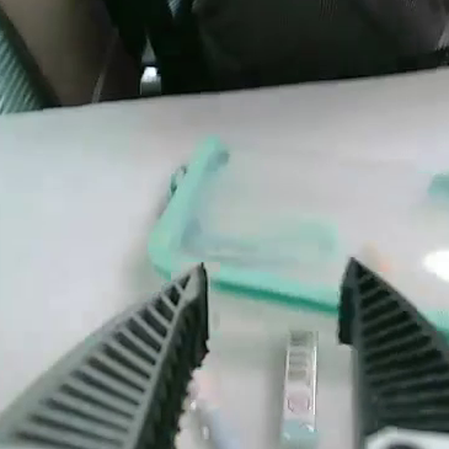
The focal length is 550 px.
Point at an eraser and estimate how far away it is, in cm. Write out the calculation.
Pixel: (299, 405)
Edges: (283, 390), (317, 390)
Apparent span = 317 - 283 = 34 px
Physical span ≈ 1.5 cm
Distance from the camera = focal length · physical span / apparent span = 550 · 1.5 / 34 = 24.3 cm
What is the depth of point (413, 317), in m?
0.11
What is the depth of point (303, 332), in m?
0.28
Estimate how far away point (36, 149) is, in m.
0.44
